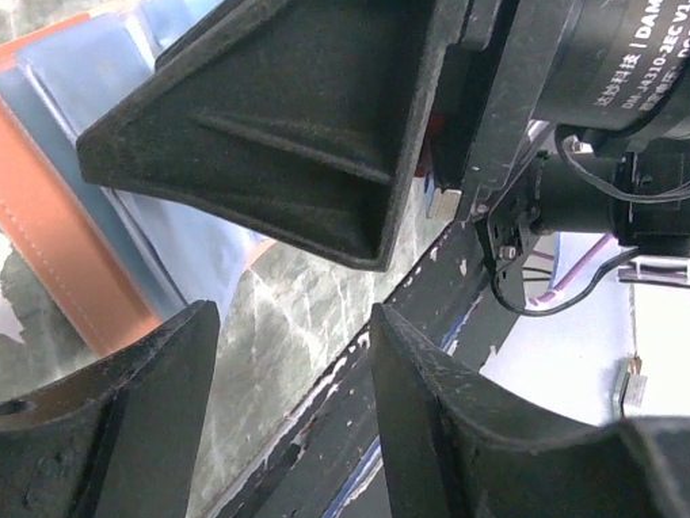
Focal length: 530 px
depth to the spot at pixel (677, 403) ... 92 cm
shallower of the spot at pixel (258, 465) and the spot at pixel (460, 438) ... The spot at pixel (460, 438)
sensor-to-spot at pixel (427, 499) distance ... 8 cm
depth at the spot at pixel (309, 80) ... 11 cm
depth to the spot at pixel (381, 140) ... 11 cm
